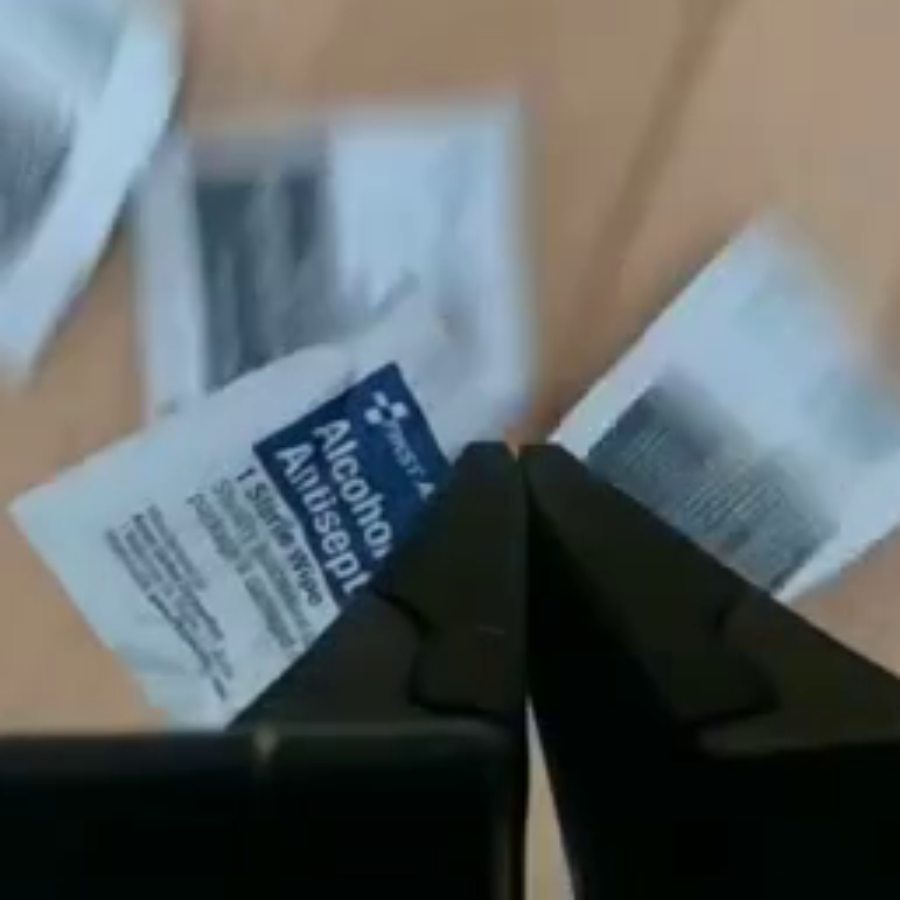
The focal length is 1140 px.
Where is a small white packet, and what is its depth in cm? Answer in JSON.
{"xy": [747, 425], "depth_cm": 16.6}
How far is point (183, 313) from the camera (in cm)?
15.6
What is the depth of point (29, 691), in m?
0.158
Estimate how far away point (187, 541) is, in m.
0.159
